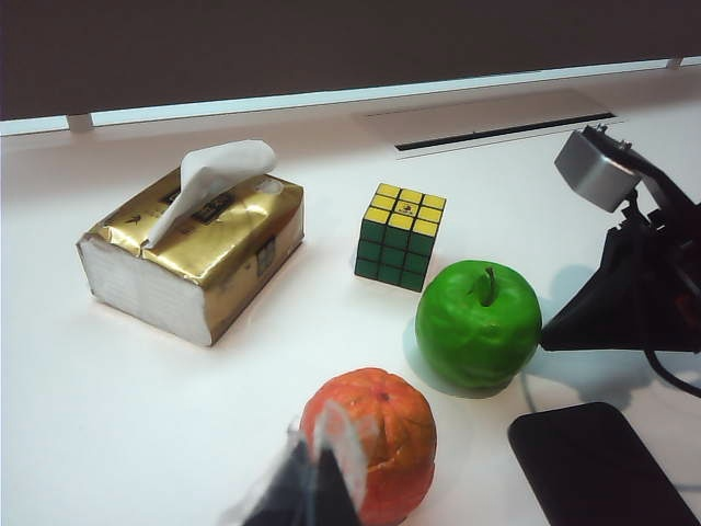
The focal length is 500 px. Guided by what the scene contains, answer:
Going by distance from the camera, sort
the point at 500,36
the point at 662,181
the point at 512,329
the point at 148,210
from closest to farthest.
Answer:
the point at 662,181 → the point at 512,329 → the point at 148,210 → the point at 500,36

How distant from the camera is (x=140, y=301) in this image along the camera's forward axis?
1.098 ft

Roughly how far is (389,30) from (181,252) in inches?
17.07

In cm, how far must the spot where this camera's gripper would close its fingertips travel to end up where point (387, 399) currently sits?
15.0

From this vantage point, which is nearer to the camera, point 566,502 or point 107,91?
point 566,502

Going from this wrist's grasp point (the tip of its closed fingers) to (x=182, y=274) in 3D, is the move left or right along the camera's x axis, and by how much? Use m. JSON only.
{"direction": "left", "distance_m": 0.100}

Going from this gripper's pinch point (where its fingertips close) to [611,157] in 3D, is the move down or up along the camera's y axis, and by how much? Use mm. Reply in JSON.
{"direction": "up", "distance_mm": 90}

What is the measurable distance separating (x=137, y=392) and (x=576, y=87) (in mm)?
780

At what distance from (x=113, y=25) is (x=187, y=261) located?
0.306m

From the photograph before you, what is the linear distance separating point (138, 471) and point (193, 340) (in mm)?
90

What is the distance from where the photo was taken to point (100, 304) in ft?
1.169

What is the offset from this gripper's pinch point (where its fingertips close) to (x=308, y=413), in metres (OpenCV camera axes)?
(-0.016, 0.036, 0.151)

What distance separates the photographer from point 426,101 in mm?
694

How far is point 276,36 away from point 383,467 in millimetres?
487

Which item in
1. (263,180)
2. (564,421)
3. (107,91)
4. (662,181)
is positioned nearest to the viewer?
(662,181)

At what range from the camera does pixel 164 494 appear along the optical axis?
0.263m

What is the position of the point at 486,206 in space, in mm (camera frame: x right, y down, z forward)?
(130, -59, 509)

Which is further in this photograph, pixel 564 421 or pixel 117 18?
pixel 117 18

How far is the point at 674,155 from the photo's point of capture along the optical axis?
2.125ft

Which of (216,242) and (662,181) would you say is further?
(216,242)

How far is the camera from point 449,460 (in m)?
0.295

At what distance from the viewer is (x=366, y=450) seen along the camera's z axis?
0.225 meters

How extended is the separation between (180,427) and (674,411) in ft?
1.057

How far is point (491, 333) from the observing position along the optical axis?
29.2 centimetres

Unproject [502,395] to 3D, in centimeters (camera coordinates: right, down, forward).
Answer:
(9.5, 8.8, 33.4)

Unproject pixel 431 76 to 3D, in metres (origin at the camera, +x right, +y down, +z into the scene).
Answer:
(0.098, -0.259, 0.686)

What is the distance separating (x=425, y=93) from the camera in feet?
2.346
